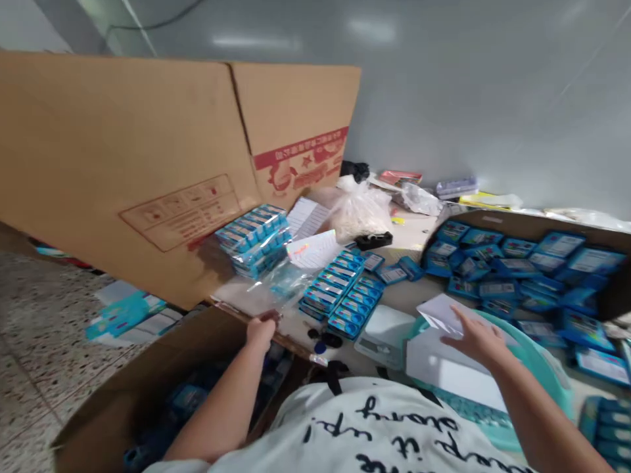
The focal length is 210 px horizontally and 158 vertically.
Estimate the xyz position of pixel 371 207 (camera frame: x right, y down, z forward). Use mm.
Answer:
(242, -164, 851)

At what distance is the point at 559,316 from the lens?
1.766 ft

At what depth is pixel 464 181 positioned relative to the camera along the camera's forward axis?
0.945 meters

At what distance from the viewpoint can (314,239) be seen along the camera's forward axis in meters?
0.763

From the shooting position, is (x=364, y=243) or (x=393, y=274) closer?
(x=393, y=274)

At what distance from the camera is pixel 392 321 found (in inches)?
23.32

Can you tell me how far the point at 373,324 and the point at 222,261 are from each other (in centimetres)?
54.6

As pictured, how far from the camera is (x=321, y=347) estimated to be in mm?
571

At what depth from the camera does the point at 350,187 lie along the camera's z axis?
781 mm

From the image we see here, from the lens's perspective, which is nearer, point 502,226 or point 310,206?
point 502,226

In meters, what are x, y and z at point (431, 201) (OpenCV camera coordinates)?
(0.574, -0.231, 0.969)

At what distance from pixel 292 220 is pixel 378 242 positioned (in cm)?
38.5

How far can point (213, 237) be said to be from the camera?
0.603 meters

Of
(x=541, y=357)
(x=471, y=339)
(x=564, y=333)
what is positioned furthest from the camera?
(x=564, y=333)

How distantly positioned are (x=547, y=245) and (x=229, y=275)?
41.86 inches

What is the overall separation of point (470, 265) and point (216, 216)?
0.799 metres

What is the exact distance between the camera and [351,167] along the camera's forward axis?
1.183 m

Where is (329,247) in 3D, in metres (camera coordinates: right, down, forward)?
(0.058, 0.057, 0.793)

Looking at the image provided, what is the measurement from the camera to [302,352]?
558mm

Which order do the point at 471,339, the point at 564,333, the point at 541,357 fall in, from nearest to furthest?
the point at 471,339 < the point at 541,357 < the point at 564,333

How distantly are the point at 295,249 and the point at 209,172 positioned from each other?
38.1 cm

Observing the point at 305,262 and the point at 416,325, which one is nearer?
the point at 416,325

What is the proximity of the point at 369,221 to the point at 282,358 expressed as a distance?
3.231 feet
